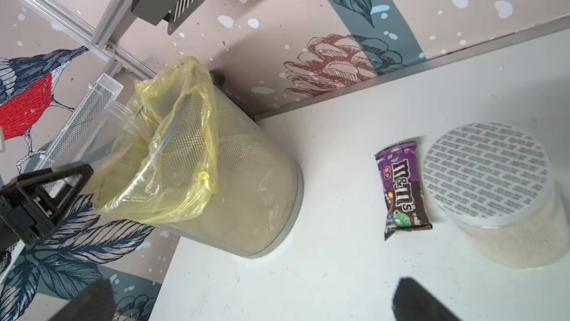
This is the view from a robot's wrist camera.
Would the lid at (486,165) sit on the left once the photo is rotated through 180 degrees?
yes
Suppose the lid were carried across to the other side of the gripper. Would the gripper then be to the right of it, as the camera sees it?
yes
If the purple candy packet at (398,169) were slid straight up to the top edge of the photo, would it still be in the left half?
no
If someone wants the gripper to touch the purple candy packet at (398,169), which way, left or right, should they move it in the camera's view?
right
